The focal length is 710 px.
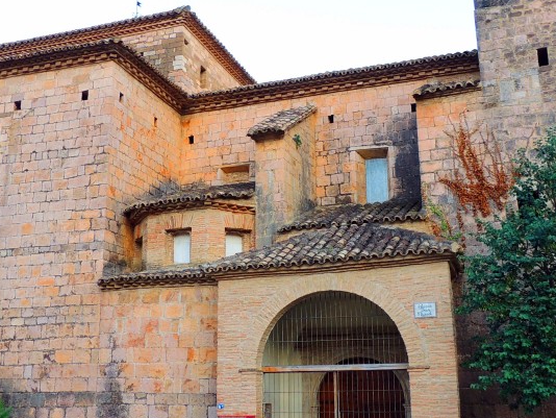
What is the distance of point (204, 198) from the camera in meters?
15.1

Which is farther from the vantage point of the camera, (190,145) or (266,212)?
(190,145)

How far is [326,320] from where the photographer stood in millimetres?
14799

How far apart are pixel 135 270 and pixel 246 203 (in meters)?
2.89

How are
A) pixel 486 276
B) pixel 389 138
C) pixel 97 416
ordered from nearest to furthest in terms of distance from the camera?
pixel 486 276
pixel 97 416
pixel 389 138

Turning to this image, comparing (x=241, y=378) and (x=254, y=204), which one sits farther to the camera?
(x=254, y=204)

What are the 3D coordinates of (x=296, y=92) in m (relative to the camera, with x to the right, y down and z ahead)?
(0.46, -2.95, 17.78)

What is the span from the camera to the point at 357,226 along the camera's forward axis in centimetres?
1383

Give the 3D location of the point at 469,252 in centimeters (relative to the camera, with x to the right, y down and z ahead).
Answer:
(367, 84, 1367)

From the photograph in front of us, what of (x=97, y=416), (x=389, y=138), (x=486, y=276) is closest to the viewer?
(x=486, y=276)

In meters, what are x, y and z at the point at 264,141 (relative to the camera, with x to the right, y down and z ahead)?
(-0.29, -1.51, 15.64)

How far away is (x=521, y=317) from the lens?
34.9ft

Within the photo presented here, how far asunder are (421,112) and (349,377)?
5.82 meters

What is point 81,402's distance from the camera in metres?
14.1

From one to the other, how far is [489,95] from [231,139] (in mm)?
6652

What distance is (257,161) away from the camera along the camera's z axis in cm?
1571

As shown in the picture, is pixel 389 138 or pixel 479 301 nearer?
pixel 479 301

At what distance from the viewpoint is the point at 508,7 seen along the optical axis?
1502cm

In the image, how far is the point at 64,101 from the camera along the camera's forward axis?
16.1m

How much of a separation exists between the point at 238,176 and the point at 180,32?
507cm

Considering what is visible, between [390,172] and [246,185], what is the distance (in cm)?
343

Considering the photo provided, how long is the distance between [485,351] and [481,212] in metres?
3.61

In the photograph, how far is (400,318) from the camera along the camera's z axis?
1150 cm
